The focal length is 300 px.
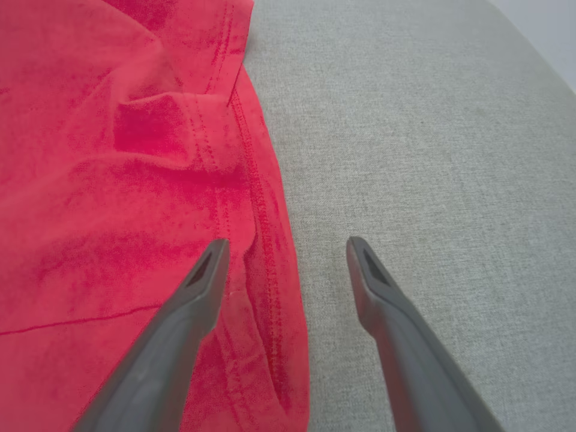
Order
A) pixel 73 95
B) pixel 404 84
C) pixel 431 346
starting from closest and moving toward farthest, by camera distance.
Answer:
pixel 431 346
pixel 73 95
pixel 404 84

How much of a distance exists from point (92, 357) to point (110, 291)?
0.028 m

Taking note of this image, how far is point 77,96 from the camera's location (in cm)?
16.2

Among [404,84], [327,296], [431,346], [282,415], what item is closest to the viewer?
[431,346]

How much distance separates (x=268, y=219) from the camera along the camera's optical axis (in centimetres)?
15.1

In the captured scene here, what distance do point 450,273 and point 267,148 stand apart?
0.393ft

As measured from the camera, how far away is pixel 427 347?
0.064 meters

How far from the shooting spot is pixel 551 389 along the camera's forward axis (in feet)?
0.408

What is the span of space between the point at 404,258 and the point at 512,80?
202mm

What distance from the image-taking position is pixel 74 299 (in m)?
0.128

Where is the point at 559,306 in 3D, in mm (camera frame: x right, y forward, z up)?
(142, 142, -47)

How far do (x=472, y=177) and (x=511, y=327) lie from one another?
0.088 metres

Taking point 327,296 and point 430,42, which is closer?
point 327,296

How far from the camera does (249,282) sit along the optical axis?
0.431ft

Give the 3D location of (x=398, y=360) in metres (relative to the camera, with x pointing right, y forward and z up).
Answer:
(0.025, 0.064, -0.033)

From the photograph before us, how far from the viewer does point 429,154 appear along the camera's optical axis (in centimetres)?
18.3

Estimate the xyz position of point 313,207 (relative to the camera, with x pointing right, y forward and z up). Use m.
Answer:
(0.014, 0.159, 0.005)

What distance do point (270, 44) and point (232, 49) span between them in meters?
0.035

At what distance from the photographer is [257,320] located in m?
0.125

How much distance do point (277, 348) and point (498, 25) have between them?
0.373 metres

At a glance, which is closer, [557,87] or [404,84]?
[404,84]

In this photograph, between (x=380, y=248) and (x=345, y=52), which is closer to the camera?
(x=380, y=248)

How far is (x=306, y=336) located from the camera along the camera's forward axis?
0.415 feet
